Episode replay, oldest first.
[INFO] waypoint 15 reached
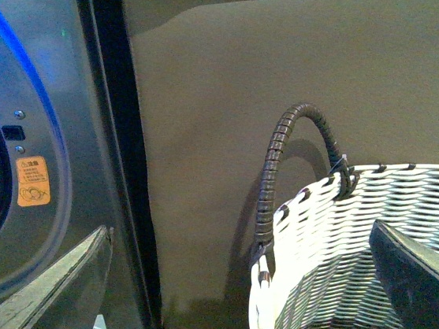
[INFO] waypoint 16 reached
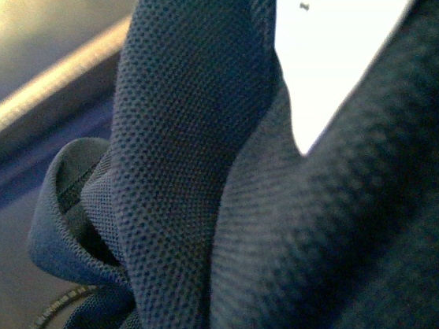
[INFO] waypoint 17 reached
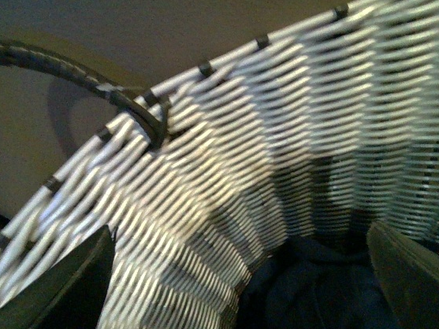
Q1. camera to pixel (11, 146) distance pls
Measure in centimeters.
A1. Maybe 21.6cm.

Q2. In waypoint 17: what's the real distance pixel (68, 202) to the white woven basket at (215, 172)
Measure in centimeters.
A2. I'd say 10.4cm.

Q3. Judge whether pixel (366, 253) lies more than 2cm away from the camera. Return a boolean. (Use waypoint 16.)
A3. true

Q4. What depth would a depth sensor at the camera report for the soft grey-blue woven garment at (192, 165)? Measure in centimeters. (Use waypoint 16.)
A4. Around 6.3cm.

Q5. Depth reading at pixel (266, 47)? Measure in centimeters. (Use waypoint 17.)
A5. Around 17.4cm.

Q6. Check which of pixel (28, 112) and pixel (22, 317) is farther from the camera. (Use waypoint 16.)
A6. Pixel (22, 317) is the more distant one.

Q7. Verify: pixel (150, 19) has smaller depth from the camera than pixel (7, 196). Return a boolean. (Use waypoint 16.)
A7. true

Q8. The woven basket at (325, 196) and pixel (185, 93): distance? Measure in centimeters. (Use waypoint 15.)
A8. It's about 16.0cm.

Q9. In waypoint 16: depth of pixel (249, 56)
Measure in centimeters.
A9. I'd estimate 6.5cm.

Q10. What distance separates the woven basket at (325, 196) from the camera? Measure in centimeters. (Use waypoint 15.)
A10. Maybe 29.0cm.

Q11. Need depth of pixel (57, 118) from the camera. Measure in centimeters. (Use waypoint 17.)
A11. Pixel (57, 118) sits about 20.4cm away.

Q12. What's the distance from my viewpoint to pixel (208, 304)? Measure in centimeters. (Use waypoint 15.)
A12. Roughly 44.2cm from the viewpoint.

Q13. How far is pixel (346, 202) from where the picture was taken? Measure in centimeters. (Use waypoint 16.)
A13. 4.8cm from the camera.

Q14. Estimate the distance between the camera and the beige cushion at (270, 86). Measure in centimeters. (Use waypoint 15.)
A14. Maybe 28.8cm.

